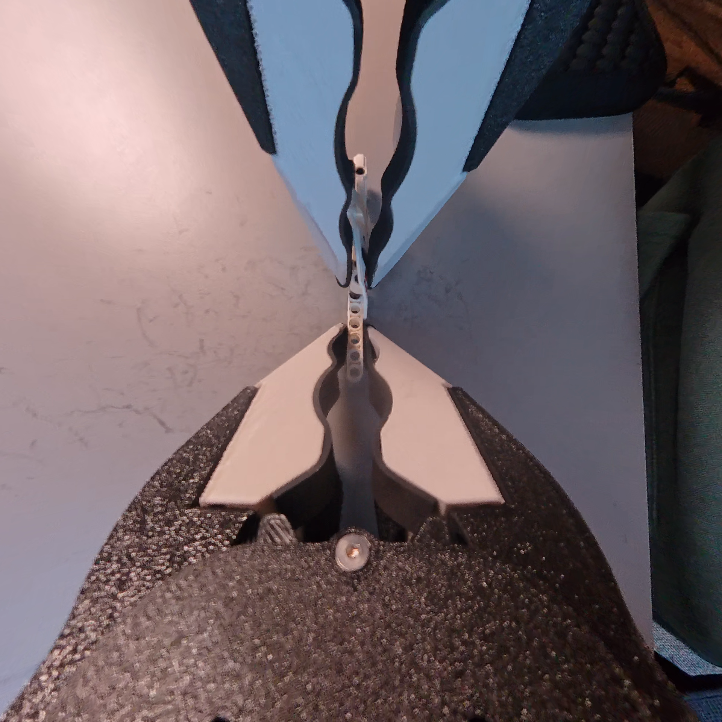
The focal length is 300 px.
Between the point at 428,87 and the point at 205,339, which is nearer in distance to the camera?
the point at 428,87

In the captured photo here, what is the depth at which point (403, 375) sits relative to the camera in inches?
4.02

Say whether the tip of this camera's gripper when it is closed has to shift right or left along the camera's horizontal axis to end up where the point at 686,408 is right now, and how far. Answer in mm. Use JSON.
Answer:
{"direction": "right", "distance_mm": 181}

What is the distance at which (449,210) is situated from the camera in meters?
0.185

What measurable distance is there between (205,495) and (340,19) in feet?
0.369

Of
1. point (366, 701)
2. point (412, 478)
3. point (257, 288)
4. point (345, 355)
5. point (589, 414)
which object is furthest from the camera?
point (589, 414)

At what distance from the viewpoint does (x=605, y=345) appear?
191 millimetres

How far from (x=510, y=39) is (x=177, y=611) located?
5.30 inches

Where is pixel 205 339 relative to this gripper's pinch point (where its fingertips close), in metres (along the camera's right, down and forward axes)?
(-0.074, 0.004, -0.009)

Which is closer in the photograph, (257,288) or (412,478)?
(412,478)

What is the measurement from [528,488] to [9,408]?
0.189 metres

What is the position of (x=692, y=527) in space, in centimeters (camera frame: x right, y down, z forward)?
(17.9, 9.0, 16.4)

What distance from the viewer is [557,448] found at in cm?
17.2

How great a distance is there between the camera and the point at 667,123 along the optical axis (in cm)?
120.3

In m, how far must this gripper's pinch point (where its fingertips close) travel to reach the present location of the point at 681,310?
0.200

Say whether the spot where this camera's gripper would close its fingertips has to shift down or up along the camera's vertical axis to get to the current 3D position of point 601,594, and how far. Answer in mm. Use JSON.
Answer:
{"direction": "down", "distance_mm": 54}

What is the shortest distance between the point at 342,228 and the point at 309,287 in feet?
0.154

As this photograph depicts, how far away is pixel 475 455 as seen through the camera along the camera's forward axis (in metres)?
0.074

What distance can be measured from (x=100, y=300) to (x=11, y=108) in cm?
10.3

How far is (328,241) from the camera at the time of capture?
12.1 cm

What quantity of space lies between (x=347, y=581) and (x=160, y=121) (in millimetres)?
218

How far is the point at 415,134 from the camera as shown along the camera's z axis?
9.0 cm

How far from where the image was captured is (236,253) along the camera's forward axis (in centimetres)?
15.4

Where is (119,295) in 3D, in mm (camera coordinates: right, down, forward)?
(-111, -30, 139)

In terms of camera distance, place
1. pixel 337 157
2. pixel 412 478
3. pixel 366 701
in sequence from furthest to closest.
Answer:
pixel 337 157 > pixel 412 478 > pixel 366 701

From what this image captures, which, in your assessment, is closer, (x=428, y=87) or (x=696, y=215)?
(x=428, y=87)

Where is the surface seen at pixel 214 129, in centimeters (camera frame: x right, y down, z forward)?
(-7.8, -12.4, 16.2)
